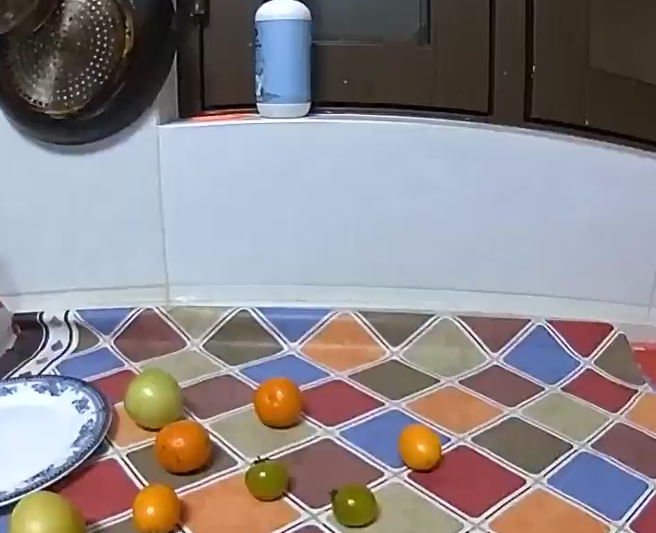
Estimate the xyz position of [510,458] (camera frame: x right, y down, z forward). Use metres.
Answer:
(0.147, 0.146, 0.406)

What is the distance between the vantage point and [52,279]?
628 mm

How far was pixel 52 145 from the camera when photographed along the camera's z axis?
1.917 ft

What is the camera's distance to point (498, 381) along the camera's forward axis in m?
0.538

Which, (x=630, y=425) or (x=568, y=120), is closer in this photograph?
(x=630, y=425)

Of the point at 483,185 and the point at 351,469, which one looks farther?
the point at 483,185

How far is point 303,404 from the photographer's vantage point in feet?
1.479

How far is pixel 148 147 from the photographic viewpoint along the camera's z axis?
58.8 cm

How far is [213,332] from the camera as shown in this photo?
604mm

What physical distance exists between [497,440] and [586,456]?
0.079 metres

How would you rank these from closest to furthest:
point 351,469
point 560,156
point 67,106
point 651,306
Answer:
point 351,469 → point 67,106 → point 560,156 → point 651,306

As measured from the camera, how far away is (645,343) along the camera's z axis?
61.6 cm

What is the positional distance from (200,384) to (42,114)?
0.342 meters

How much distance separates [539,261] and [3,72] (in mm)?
635

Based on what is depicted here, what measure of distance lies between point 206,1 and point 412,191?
0.329m

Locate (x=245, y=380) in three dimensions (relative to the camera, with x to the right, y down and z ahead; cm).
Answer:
(-8.0, 10.9, 52.9)

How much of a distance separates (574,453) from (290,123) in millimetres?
421

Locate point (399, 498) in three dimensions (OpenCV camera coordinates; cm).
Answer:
(5.1, 15.8, 35.9)

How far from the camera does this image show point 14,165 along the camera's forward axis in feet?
1.930

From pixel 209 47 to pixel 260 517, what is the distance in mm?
525

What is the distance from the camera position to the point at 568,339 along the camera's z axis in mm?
590

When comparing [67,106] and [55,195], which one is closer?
[67,106]

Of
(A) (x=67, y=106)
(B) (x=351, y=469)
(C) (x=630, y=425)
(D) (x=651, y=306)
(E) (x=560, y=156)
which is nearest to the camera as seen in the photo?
(B) (x=351, y=469)
